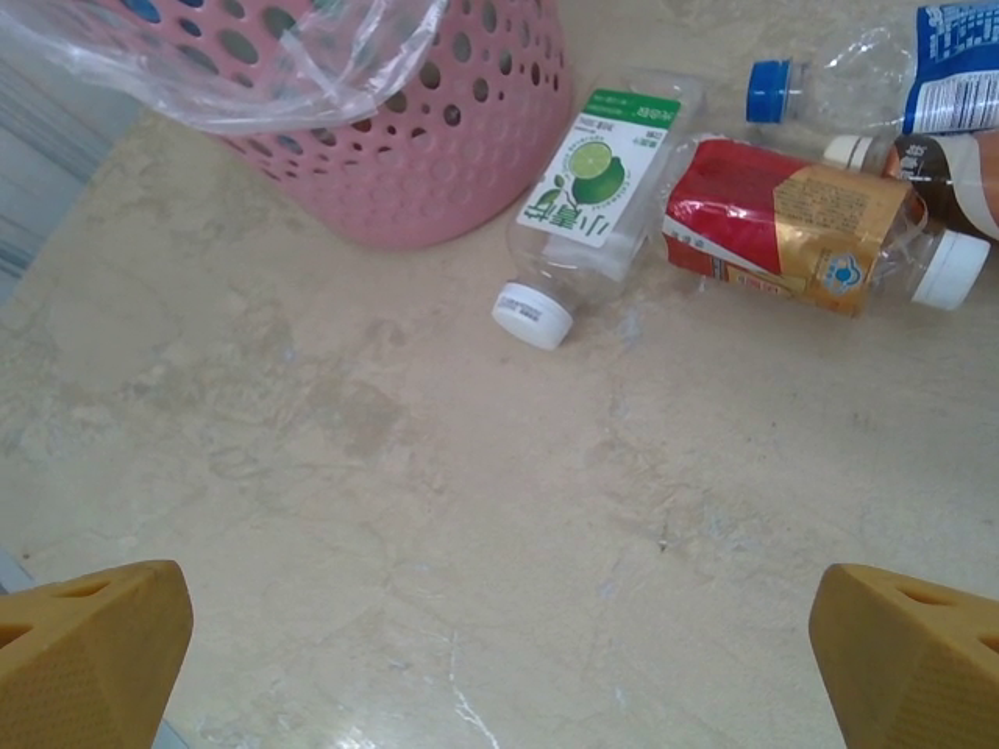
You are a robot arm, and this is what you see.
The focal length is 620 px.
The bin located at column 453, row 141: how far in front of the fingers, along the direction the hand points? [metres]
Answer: Something like 0.268 metres.
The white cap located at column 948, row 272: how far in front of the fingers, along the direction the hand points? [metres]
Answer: Something like 0.166 metres.
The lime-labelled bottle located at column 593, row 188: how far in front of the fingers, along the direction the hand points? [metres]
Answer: Something like 0.256 metres.
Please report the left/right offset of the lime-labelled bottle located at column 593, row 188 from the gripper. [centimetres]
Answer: 4.7 centimetres right, more or less.
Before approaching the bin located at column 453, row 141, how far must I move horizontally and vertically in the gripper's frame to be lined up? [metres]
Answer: Move 0.026 metres left and 0.036 metres up.
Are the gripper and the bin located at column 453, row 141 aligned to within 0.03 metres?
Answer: no
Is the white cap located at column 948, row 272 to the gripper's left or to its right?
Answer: For the white cap located at column 948, row 272, it's right.
